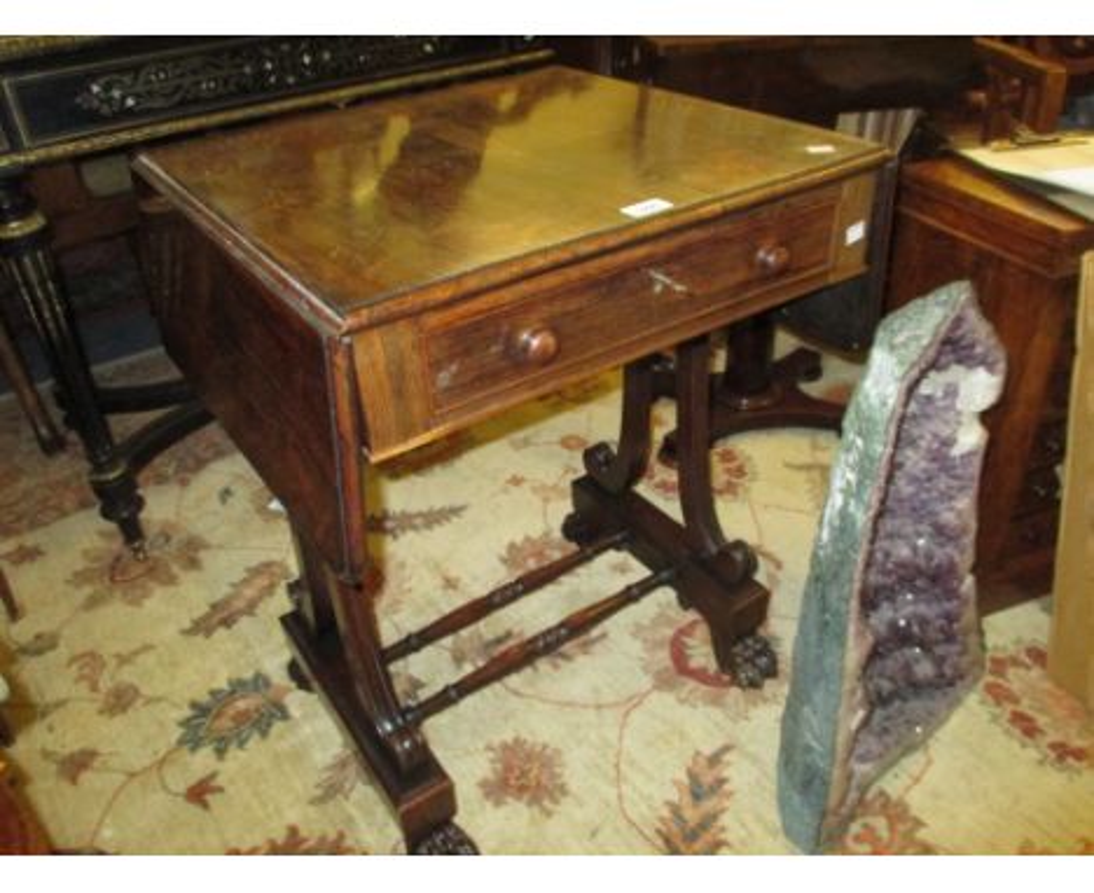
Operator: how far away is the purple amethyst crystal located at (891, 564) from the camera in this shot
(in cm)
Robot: 148.3 centimeters.
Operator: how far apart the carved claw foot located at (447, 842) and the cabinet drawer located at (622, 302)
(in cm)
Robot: 66.7 centimeters.
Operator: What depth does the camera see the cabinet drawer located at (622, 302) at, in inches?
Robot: 52.4 inches.
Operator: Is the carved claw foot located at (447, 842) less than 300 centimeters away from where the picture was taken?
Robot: Yes.
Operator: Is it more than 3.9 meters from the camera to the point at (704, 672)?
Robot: No.
